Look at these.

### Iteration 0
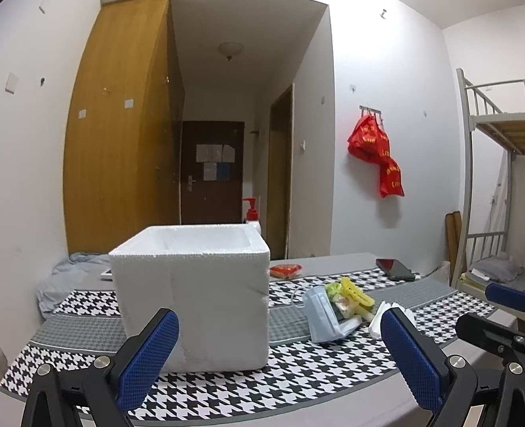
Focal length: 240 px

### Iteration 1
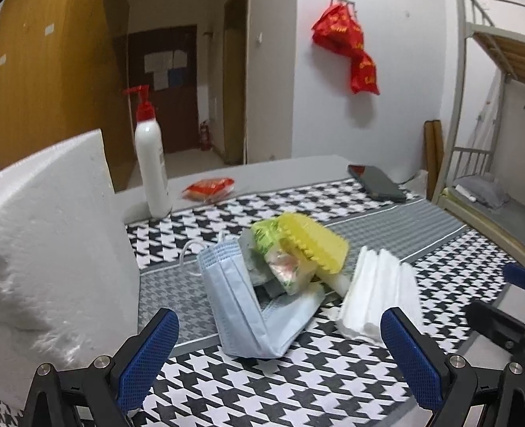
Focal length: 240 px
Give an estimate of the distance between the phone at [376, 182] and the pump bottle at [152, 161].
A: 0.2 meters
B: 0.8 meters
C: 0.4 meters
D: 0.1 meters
C: 0.4 meters
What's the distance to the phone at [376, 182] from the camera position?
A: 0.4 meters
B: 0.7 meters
A: 0.4 meters
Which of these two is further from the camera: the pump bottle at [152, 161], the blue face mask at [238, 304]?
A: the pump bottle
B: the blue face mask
A: the pump bottle
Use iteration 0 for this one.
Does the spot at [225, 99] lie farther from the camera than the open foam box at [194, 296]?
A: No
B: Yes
B: Yes
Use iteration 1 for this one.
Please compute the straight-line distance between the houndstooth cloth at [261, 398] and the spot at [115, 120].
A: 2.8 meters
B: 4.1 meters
A: 2.8 meters
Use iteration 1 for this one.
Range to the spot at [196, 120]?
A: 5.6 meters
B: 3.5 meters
B: 3.5 meters
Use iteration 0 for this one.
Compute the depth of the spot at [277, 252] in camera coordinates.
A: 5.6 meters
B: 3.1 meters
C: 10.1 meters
B: 3.1 meters
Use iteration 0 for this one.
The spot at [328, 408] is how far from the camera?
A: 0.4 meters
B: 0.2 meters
B: 0.2 meters
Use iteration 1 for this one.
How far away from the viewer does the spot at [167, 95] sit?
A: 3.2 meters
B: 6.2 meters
A: 3.2 meters
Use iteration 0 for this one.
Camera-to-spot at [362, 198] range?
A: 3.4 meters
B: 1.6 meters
B: 1.6 meters
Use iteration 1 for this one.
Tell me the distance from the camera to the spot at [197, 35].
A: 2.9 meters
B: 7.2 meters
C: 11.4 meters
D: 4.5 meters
A: 2.9 meters
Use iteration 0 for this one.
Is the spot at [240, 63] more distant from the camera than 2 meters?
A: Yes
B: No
A: Yes
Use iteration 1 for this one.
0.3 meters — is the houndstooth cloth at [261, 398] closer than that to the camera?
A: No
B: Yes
B: Yes
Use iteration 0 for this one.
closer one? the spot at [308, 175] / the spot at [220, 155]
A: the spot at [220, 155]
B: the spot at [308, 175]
B: the spot at [308, 175]
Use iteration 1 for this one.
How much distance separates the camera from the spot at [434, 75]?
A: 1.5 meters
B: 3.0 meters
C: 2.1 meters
A: 1.5 meters
